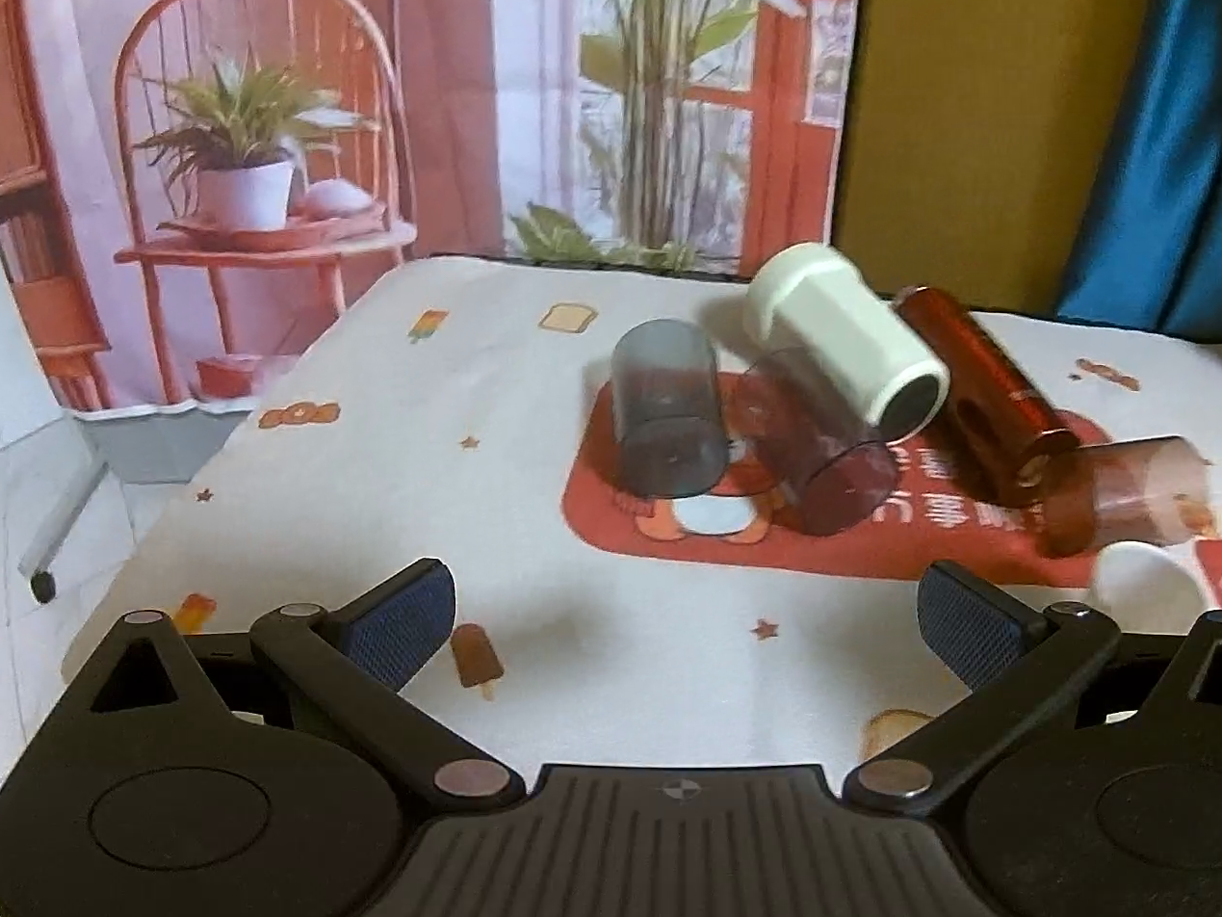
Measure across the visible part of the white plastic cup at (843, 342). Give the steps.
True span ~ 15.0 cm
Edge pixels: (765, 264), (925, 424)
Span in pixels = sqrt((925 - 765)**2 + (424 - 264)**2) = 226 px
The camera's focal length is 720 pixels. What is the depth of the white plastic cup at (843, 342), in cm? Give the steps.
Distance from the camera = focal length * true span / span in pixels = 720 * 15.0 / 226 = 47.8 cm
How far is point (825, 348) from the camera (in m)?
0.439
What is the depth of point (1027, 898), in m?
0.041
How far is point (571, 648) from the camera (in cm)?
31.8
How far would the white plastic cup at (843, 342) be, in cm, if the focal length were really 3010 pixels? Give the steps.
Distance from the camera = focal length * true span / span in pixels = 3010 * 15.0 / 226 = 199.8 cm
